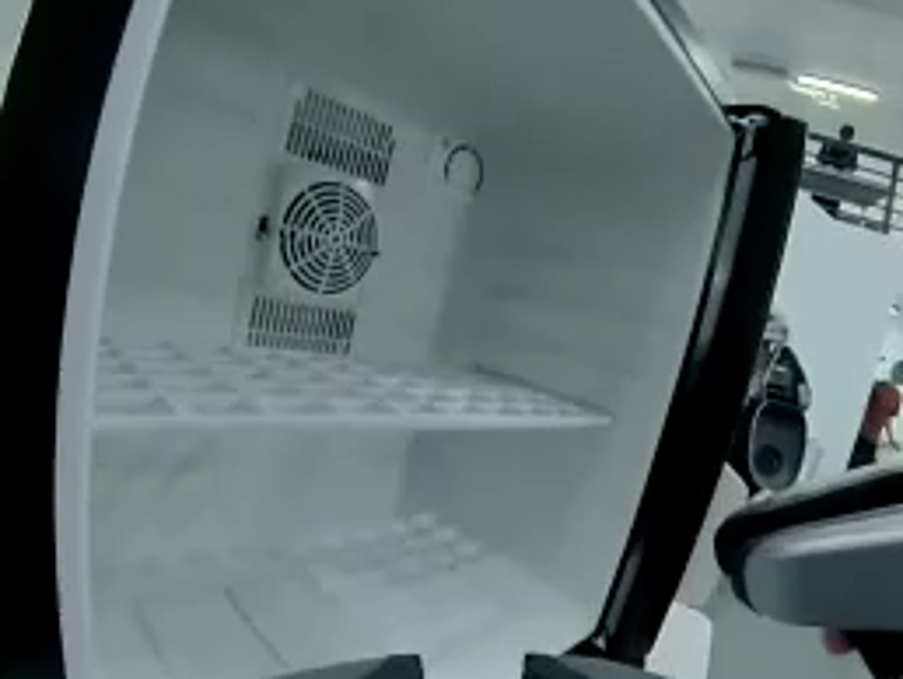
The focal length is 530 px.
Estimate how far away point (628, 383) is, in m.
0.40
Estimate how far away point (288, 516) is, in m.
0.41
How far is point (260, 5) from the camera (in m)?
0.27
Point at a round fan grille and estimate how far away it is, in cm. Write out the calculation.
Pixel: (327, 236)
Edge pixels: (327, 180), (327, 292)
Size in the image = 292 − 180 = 112 px
Real size ≈ 8.0 cm
Depth = focal length × real size / size in the image = 530 × 8.0 / 112 = 37.9 cm
